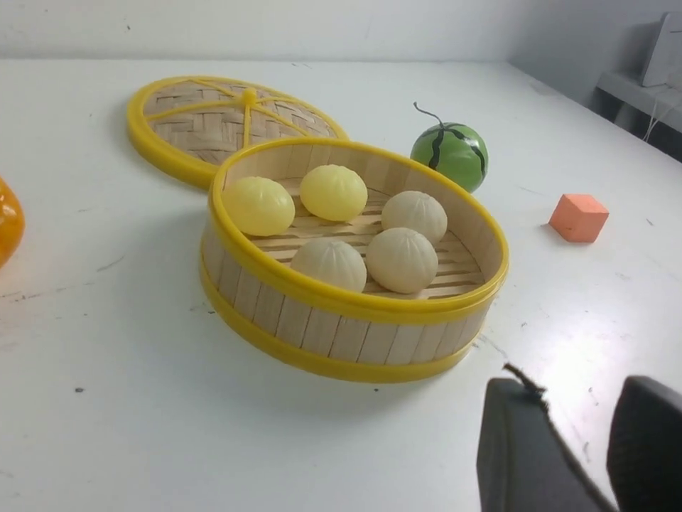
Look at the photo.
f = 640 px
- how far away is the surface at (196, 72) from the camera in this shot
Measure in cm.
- 77 cm.
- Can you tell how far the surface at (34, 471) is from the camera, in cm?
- 31 cm.
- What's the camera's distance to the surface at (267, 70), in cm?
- 82 cm.
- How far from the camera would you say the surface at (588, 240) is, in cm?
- 64 cm.
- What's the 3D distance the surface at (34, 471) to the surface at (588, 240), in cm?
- 53 cm.
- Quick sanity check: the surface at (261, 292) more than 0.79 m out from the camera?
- No.
